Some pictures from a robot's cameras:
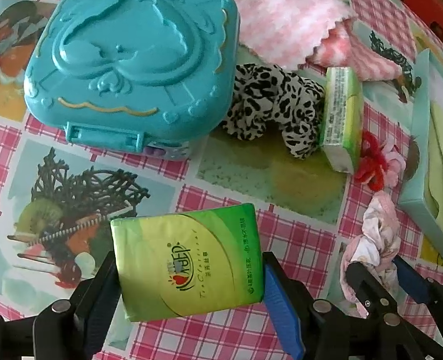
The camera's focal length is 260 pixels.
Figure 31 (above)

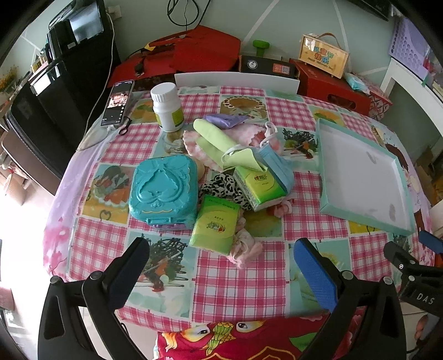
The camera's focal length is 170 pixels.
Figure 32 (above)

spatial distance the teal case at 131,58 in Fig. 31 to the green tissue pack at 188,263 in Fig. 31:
8.0 cm
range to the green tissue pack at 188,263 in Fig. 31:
9.8 cm
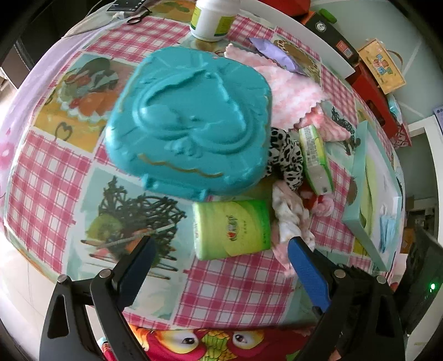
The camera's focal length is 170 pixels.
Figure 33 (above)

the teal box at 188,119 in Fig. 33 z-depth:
6.6 cm
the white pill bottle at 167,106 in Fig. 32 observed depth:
28.4 cm
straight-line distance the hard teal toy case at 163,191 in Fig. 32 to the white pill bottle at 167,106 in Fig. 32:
19.7 cm
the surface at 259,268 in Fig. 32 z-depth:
21.0 cm
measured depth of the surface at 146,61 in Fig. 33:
6.4 cm
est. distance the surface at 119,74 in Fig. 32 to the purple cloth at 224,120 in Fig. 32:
55.1 cm
